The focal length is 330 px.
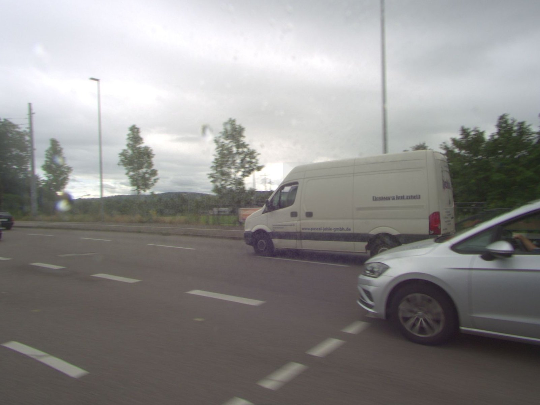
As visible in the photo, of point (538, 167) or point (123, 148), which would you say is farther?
point (538, 167)

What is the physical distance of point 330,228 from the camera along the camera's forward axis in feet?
27.8

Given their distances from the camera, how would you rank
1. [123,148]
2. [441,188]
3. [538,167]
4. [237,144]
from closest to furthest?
[441,188] < [237,144] < [123,148] < [538,167]

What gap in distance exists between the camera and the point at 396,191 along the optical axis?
24.8 feet

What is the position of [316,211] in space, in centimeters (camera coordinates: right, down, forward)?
(122, 23, 876)

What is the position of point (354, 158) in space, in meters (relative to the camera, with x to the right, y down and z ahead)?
(2.08, -1.05, 8.26)

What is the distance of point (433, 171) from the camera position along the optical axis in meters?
7.15

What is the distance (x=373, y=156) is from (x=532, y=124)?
3693 cm

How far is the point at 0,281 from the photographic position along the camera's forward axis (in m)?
6.67

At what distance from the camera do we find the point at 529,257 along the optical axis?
3.01 meters

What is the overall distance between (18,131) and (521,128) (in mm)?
65149

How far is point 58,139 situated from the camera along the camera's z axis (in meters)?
34.5

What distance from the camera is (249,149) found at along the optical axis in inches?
844

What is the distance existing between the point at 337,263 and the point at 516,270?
5764mm

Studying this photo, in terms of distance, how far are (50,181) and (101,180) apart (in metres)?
8.98

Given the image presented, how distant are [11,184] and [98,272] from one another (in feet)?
154

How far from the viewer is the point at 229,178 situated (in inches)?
864

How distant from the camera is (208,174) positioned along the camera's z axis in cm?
2234

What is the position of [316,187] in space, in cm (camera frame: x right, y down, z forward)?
(122, -37, 885)

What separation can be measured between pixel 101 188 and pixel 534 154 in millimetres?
39961

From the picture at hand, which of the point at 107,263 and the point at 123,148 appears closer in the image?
the point at 107,263

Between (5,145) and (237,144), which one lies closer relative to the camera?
(237,144)

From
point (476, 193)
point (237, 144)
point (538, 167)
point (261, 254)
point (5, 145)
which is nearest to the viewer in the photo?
point (261, 254)
